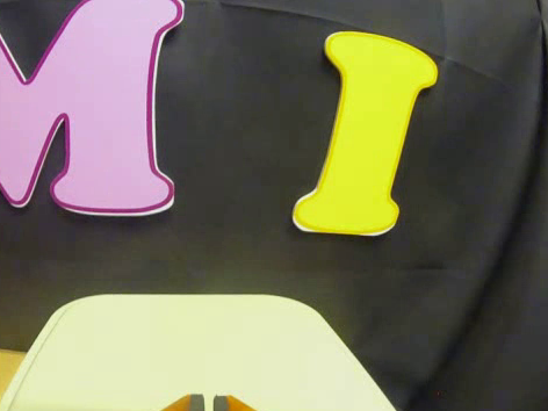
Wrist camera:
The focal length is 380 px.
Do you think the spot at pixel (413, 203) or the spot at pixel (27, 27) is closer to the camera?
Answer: the spot at pixel (27, 27)
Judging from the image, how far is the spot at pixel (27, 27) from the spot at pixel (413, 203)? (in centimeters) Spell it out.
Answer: fifty-five centimetres
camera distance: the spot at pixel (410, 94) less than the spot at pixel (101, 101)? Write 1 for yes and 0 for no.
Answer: 0
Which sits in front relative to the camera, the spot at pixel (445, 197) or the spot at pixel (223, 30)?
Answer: the spot at pixel (223, 30)
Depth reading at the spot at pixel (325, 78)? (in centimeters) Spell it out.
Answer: forty-one centimetres
